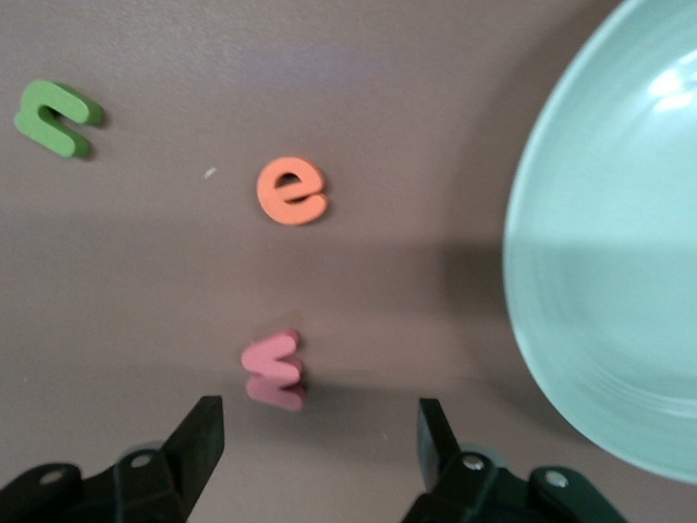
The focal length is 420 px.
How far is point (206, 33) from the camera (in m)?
0.154
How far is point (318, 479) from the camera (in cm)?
20.2
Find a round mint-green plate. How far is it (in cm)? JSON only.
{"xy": [601, 236], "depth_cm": 16.0}
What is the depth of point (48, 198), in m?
0.172
